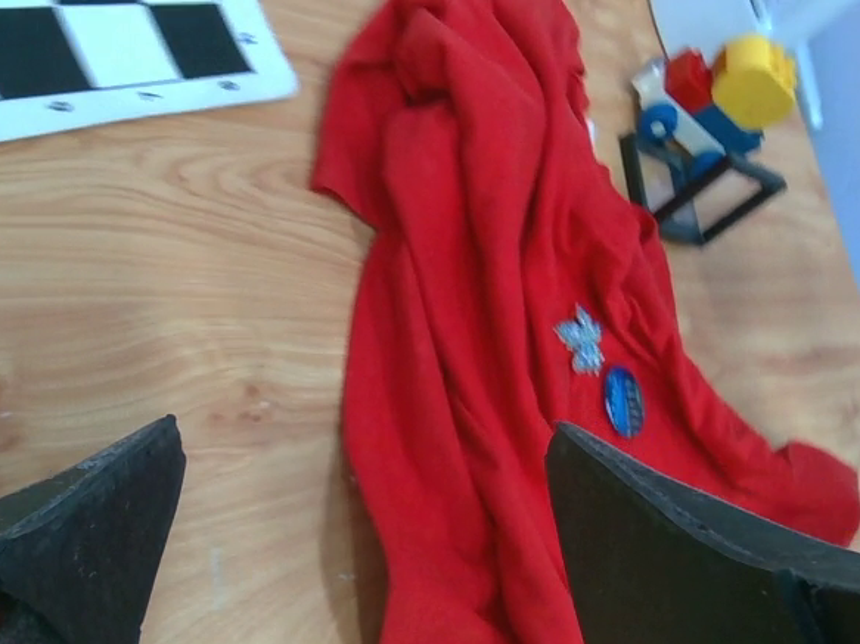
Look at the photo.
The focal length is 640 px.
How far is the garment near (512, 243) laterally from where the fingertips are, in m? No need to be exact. Best guess: 0.07 m right.
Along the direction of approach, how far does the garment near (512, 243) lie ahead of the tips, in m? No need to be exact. Still 0.15 m.
